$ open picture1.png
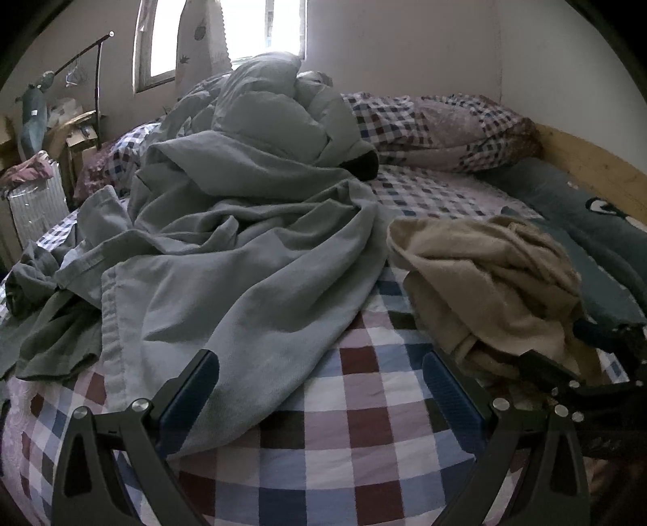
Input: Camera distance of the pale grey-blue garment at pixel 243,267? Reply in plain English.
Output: It's about 0.217 metres away.
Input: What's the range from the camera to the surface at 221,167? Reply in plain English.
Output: 0.303 metres or so.
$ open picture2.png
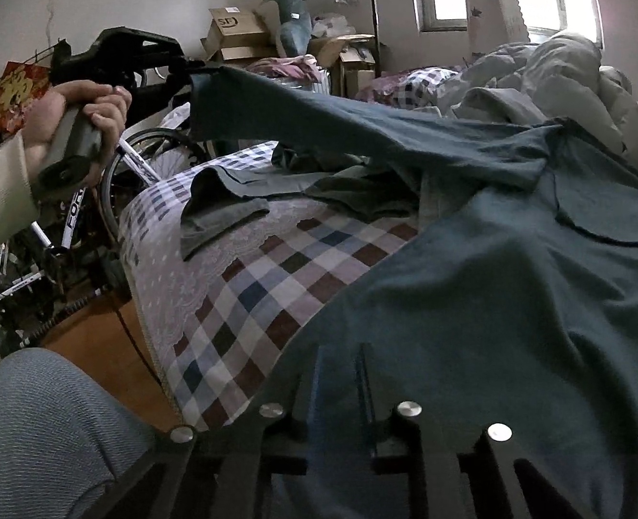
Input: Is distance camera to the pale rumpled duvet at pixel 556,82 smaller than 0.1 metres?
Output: No.
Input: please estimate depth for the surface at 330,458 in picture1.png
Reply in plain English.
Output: Depth: 0.110 metres.
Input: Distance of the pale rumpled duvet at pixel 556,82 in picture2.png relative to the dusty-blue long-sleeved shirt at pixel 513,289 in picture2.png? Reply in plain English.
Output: That's roughly 0.509 metres.
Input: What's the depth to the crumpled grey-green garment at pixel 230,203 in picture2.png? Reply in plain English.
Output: Roughly 0.380 metres.
